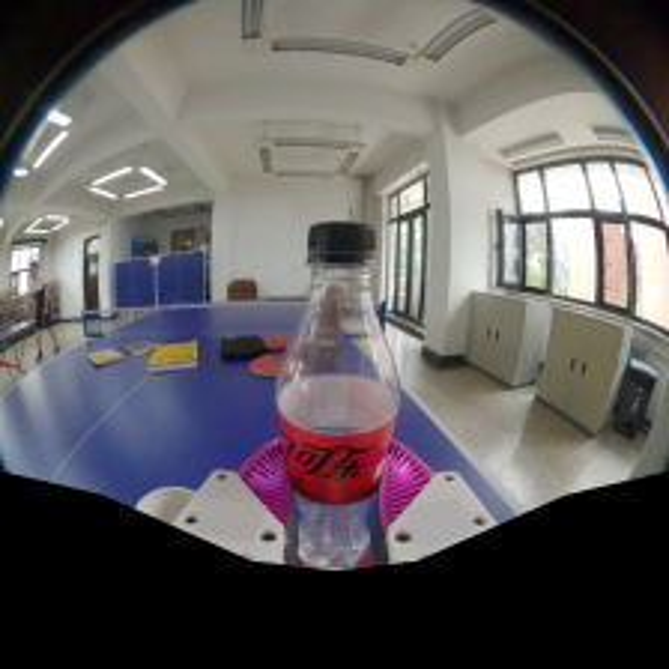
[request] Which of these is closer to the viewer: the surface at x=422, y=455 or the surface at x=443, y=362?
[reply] The surface at x=422, y=455.
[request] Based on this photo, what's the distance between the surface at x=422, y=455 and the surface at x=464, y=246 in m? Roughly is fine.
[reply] 3.0 m.
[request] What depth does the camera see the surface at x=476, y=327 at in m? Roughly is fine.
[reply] 2.8 m.
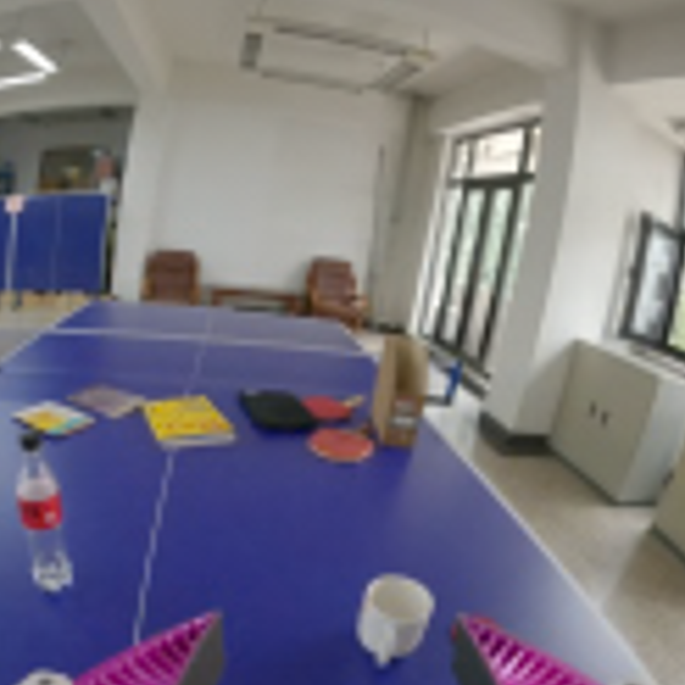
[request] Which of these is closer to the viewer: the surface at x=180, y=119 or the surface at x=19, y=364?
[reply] The surface at x=19, y=364.
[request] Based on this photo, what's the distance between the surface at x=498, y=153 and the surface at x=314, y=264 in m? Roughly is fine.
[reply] 2.9 m.
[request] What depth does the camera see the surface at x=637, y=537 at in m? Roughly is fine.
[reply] 2.4 m.
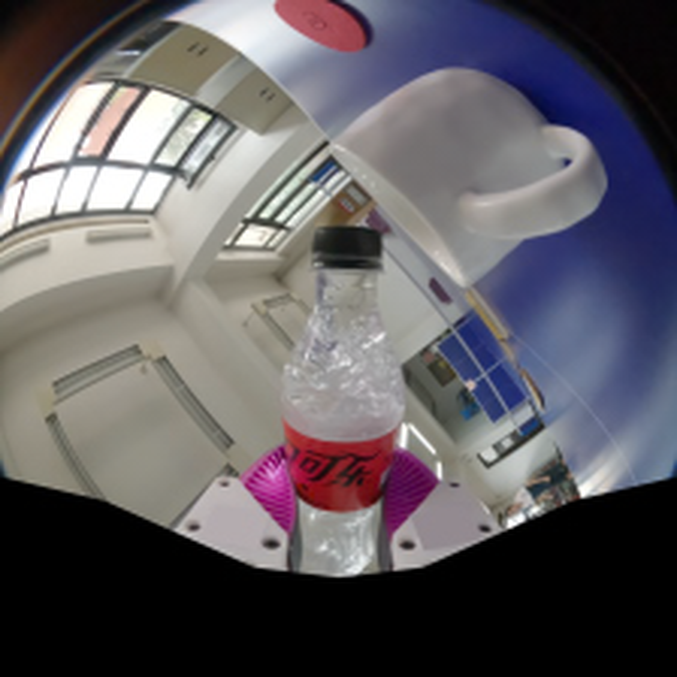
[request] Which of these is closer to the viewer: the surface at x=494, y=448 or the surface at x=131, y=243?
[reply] The surface at x=131, y=243.
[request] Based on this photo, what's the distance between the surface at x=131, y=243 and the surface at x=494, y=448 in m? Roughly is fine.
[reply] 10.2 m.
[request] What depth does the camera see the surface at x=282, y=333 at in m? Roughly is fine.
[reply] 4.5 m.
